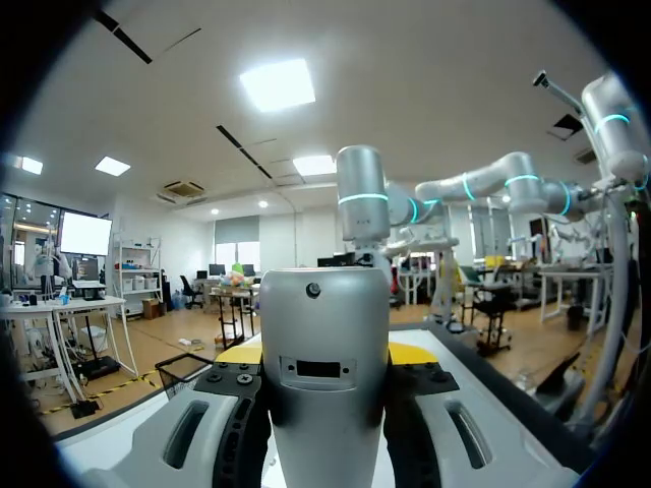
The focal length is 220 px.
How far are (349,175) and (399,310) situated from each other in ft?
13.839

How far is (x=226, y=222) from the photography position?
18.303 feet

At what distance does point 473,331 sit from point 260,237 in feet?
16.903

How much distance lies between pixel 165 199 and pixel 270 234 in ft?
9.395

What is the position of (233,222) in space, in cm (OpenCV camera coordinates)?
(-270.9, -81.9, 556.7)

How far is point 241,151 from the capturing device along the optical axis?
2.638 metres

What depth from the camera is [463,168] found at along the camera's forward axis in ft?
10.514

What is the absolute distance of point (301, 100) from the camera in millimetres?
1722

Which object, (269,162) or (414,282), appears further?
(414,282)

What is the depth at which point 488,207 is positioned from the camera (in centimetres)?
414.5

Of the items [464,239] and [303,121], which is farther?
[464,239]

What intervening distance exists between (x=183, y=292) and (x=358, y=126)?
523.5cm

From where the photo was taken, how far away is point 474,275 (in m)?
2.016

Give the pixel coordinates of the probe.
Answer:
[326,316]

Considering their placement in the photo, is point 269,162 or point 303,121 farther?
point 269,162

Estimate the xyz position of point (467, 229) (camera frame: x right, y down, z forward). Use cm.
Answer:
(380.5, -61.7, 511.0)

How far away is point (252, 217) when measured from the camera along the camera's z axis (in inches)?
218.86

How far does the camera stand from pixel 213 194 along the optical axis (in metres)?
4.085
